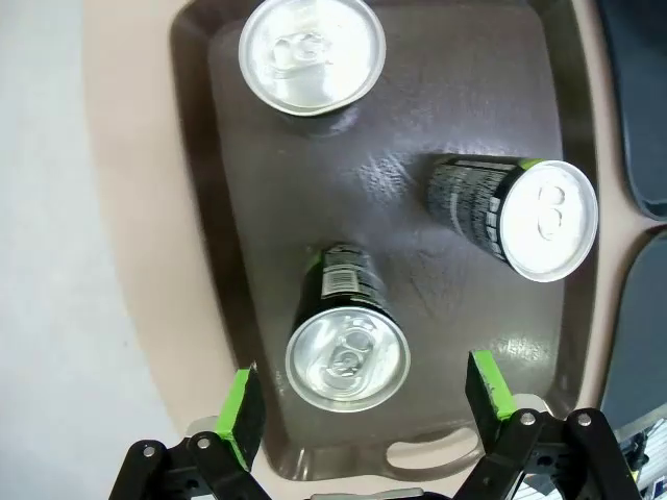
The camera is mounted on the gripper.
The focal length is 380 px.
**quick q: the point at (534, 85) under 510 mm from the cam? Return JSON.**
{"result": true}

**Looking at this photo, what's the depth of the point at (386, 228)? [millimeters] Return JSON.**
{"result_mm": 258}

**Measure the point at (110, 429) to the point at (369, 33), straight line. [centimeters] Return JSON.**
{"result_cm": 40.1}

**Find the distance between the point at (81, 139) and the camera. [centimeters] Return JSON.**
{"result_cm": 23.7}

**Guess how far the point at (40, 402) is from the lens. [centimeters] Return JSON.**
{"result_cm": 30.6}

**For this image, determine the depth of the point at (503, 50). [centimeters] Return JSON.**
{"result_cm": 22.4}

